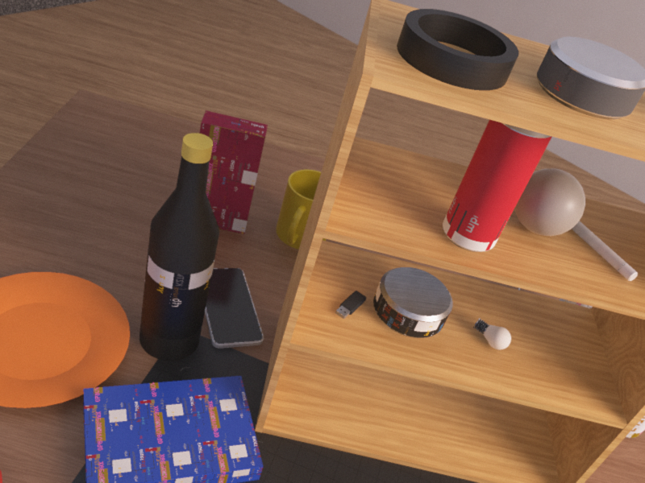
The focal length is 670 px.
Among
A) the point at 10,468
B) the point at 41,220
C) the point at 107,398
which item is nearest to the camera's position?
the point at 10,468

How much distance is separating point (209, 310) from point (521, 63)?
51.7cm

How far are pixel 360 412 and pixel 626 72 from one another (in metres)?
0.498

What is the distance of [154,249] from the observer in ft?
2.421

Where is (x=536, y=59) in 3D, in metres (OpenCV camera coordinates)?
(0.197, -0.167, 0.617)

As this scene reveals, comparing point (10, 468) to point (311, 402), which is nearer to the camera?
point (10, 468)

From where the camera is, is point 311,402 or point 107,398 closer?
point 107,398

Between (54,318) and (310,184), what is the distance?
17.27 inches

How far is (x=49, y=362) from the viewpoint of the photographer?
31.11 inches

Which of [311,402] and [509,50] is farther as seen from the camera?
[311,402]

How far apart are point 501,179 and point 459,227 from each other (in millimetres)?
65

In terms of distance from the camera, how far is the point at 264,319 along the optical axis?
93.0 cm

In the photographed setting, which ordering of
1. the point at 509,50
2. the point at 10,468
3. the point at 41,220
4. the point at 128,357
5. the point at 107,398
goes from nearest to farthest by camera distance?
the point at 509,50
the point at 10,468
the point at 107,398
the point at 128,357
the point at 41,220

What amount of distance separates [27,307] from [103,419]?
0.209 metres

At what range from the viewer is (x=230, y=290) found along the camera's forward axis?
946 millimetres

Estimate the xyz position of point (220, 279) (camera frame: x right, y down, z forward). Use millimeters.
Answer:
(-145, 55, 957)

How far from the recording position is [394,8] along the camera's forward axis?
0.632 meters

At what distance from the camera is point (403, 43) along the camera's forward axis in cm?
54.4

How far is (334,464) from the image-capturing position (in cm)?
78.2

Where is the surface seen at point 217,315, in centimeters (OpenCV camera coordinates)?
(-14.1, 9.9, 90.4)

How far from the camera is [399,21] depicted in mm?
609

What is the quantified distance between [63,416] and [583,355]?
1.960 feet

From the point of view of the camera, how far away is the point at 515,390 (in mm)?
718
